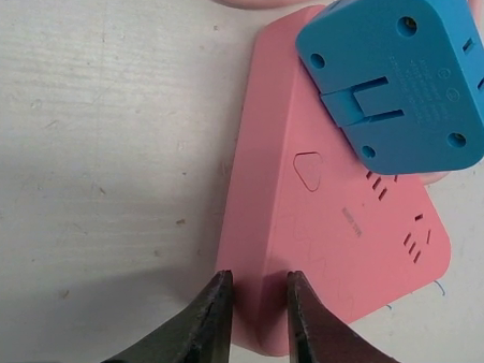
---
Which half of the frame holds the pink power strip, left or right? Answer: right
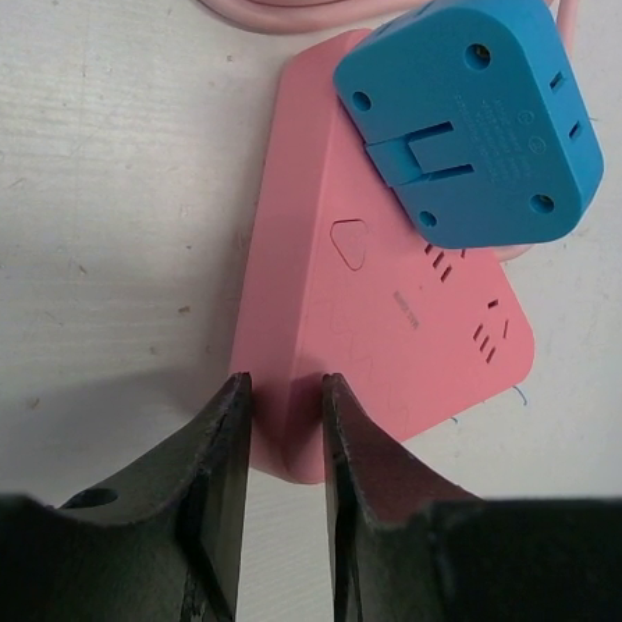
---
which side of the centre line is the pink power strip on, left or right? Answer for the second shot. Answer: right
